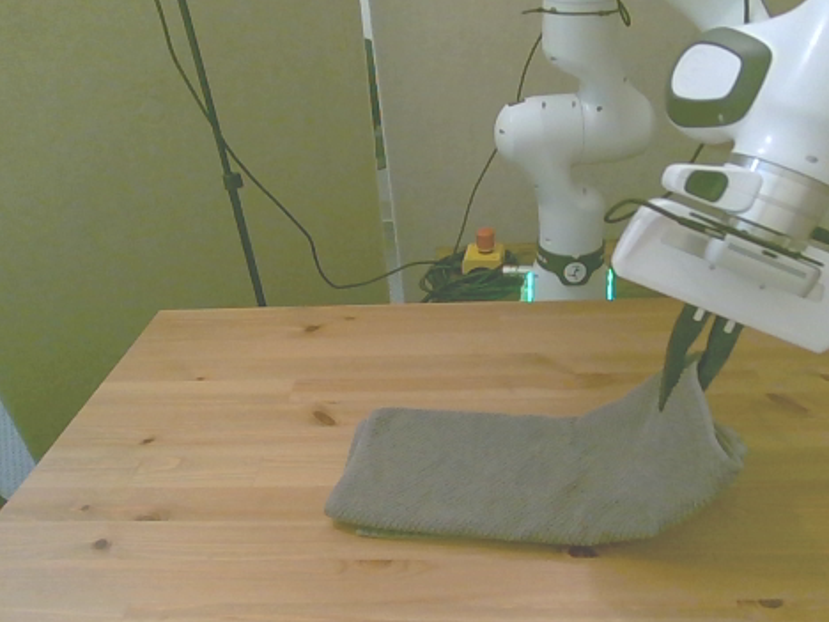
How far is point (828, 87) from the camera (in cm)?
51.4
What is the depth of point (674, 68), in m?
0.61
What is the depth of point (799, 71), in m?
0.52
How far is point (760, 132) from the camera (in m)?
0.55
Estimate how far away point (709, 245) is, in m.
0.58
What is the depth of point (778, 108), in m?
0.53
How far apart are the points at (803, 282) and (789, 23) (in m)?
0.20
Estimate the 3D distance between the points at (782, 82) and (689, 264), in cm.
15.2
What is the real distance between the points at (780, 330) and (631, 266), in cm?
13.6
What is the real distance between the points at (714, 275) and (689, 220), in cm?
5.1
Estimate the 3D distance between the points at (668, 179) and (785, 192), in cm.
8.7
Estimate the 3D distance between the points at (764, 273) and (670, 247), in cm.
8.0
